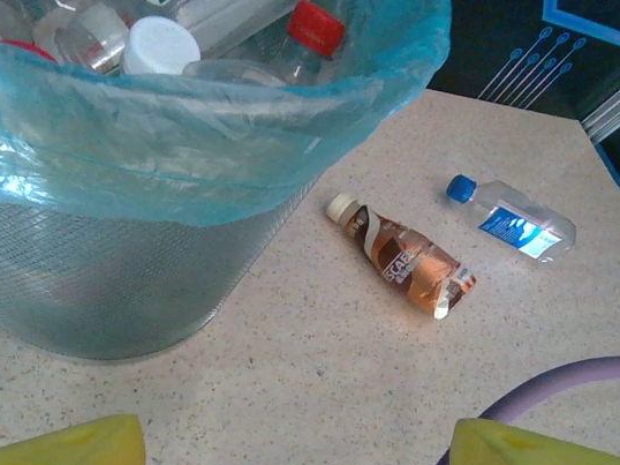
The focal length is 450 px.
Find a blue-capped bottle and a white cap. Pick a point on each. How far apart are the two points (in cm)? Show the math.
Blue-capped bottle: at (498, 208), depth: about 53.2 cm
White cap: at (159, 46), depth: about 19.0 cm
Offset across the image: about 30.5 cm
Depth offset = 53.2 - 19.0 = 34.2 cm
Straight-line distance = sqrt(offset across the image^2 + depth offset^2) = sqrt(30.5^2 + 34.2^2) = 45.8 cm
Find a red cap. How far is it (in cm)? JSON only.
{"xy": [314, 28], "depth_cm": 23.1}
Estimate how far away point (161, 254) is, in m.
0.182
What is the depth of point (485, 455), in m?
0.078
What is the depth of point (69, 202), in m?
0.113
